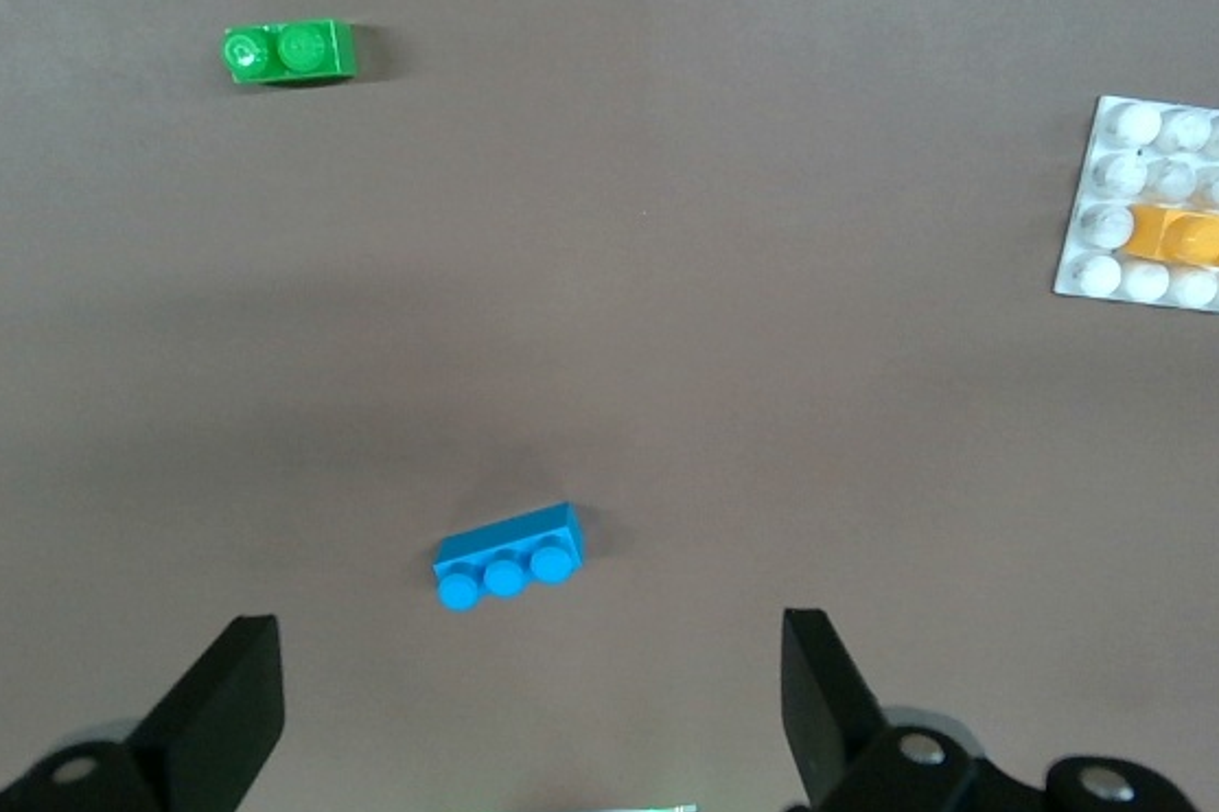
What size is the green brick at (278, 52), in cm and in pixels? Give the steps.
Real size ≈ 7.2 cm
Edges: (223, 56), (352, 47)
Apparent size = sqrt((352 - 223)^2 + (56 - 47)^2) = 129 px
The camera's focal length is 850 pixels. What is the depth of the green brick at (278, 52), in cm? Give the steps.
Distance from the camera = focal length * real size / apparent size = 850 * 7.2 / 129 = 47.4 cm
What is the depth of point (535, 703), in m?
0.630
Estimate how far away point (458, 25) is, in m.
0.518
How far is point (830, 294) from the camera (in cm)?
55.7
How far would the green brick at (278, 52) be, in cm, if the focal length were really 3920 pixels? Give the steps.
Distance from the camera = focal length * real size / apparent size = 3920 * 7.2 / 129 = 218.8 cm
